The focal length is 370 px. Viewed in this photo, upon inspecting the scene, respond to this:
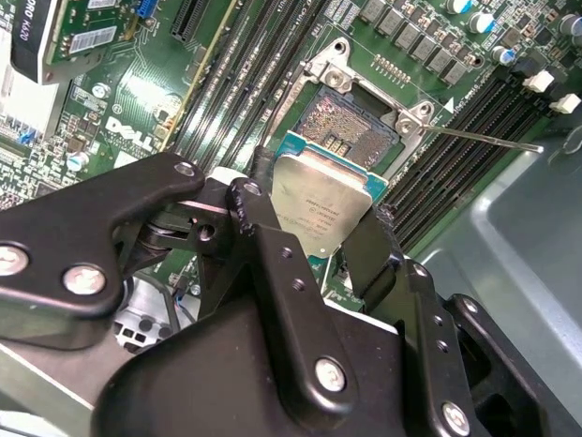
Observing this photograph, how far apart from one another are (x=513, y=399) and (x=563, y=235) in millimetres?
114

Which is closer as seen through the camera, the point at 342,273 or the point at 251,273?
the point at 251,273

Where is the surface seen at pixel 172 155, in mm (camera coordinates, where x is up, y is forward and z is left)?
(18, 106, 34)

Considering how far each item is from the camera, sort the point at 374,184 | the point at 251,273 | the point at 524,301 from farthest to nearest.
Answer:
the point at 524,301 → the point at 374,184 → the point at 251,273

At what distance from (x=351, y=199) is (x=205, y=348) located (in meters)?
0.096

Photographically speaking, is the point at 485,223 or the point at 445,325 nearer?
the point at 445,325

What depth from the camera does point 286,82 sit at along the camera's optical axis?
0.187 metres

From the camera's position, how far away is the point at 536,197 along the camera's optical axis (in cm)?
19.3

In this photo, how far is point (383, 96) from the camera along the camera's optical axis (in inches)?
7.45

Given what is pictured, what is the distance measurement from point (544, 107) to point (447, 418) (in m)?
0.177

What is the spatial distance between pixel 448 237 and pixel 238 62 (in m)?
0.161

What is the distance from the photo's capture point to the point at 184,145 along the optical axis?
0.204 metres

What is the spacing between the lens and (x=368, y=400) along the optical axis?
6.9cm

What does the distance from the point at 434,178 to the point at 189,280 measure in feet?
0.570

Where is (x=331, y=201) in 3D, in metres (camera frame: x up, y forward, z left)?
(0.007, 0.146, -0.016)

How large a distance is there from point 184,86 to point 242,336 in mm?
158

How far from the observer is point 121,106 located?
0.195m

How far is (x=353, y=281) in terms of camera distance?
13.9cm

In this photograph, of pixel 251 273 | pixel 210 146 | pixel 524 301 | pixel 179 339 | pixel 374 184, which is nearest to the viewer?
pixel 179 339

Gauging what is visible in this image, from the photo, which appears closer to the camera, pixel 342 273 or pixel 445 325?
pixel 445 325

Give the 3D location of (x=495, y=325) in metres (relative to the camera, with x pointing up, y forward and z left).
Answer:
(-0.032, 0.108, -0.060)

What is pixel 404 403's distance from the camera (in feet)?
0.237

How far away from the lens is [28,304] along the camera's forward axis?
0.052m
